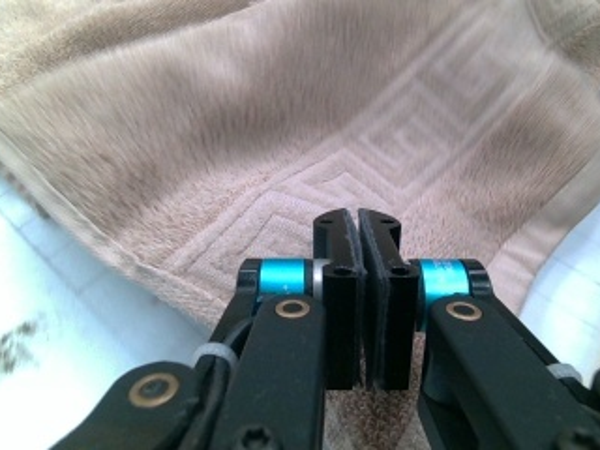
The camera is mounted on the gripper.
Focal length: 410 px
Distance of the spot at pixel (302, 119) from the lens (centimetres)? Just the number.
19.3
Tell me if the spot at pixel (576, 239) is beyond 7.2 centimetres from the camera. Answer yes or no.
Yes
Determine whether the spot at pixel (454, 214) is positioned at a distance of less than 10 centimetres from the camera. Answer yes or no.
No
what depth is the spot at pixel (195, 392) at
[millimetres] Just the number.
57
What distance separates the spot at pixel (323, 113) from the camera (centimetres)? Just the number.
19.6
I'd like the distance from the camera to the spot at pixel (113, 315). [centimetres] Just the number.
15.9
